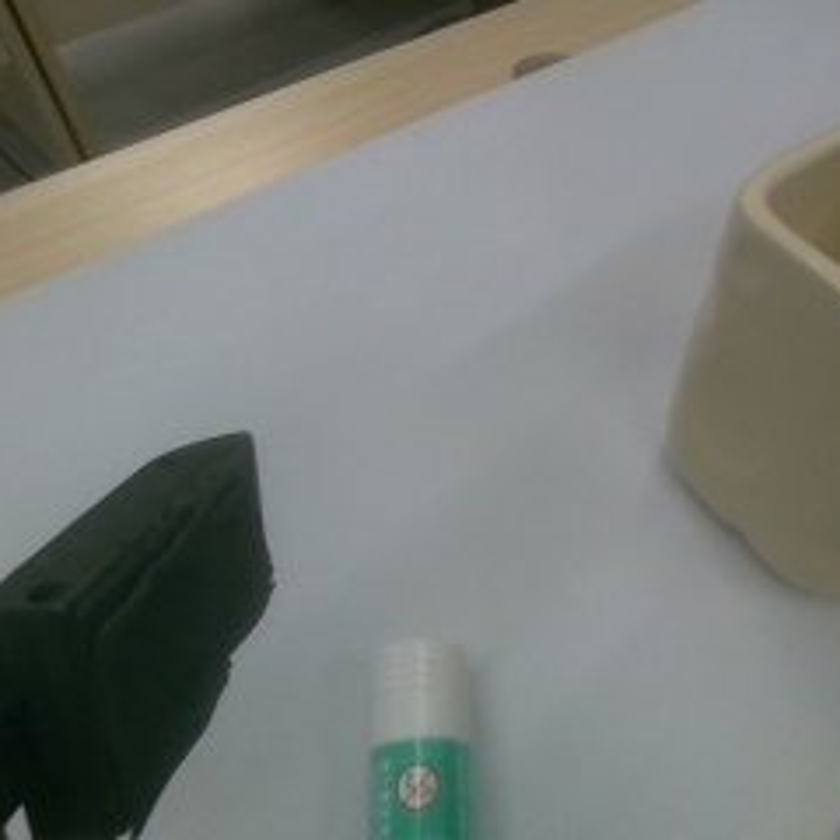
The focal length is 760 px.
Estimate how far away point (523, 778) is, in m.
0.201
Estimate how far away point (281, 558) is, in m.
0.236
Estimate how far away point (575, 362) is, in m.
0.288
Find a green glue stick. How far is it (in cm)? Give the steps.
Pixel: (421, 705)
Edges: (376, 740), (470, 740)
Size in pixels = 470 - 376 = 94 px
True size ~ 2.3 cm
Depth = focal length * true size / size in pixels = 760 * 2.3 / 94 = 18.6 cm
